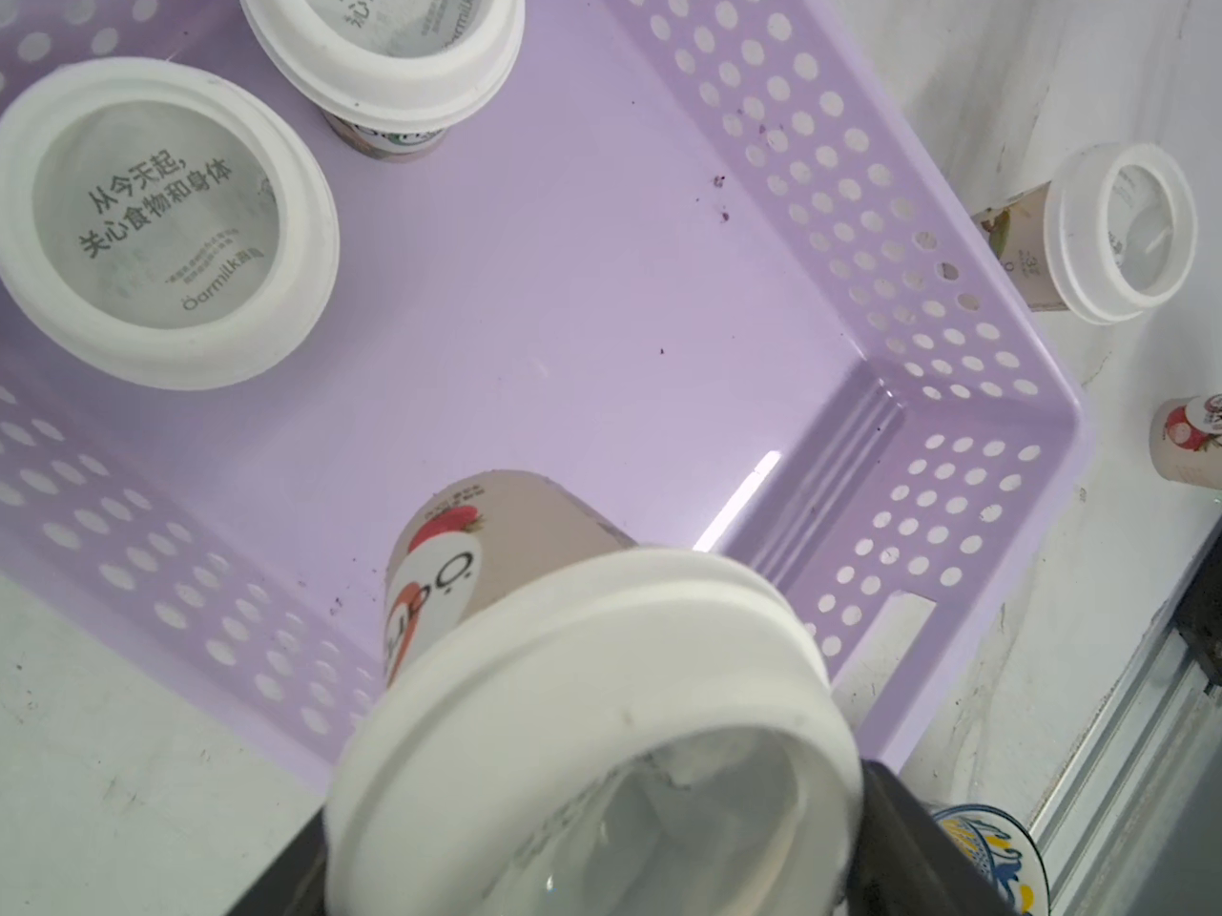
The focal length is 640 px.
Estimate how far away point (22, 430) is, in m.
0.17
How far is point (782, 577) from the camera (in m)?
0.30
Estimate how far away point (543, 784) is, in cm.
6.4
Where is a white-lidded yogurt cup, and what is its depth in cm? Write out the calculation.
Location: (153, 190)
Edge pixels: (87, 362), (227, 82)
Apparent size = √((227 - 87)² + (362 - 82)²) = 313 px
Physical size ≈ 6.6 cm
Depth = focal length · physical size / apparent size = 640 · 6.6 / 313 = 13.5 cm
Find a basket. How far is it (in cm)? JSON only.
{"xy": [674, 285], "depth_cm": 27.3}
